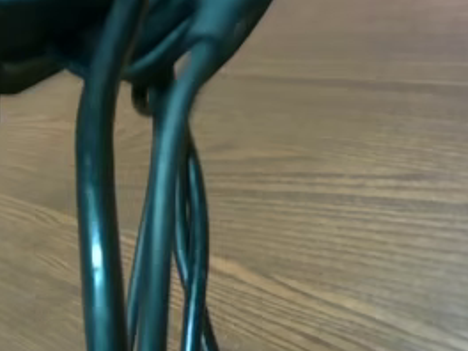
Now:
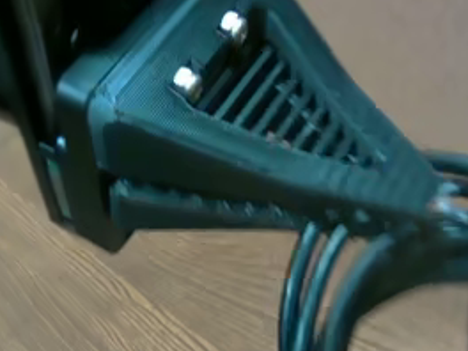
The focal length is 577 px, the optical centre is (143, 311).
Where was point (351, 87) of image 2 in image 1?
moved
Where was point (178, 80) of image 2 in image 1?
out of view
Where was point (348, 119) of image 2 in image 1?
moved
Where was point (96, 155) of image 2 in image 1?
moved
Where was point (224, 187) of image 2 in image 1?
moved
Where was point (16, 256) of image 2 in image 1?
out of view
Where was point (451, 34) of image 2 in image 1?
out of view
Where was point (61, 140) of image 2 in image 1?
moved
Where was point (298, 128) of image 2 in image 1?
out of view
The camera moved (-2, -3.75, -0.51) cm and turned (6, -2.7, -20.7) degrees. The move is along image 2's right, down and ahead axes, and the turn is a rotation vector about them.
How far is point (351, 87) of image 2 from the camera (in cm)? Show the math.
In image 1: it moved, so can't triangulate
Depth by eye ≈ 13.5 cm
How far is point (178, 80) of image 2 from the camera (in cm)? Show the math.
In image 1: out of view, so can't triangulate
Depth by eye ≈ 12.6 cm
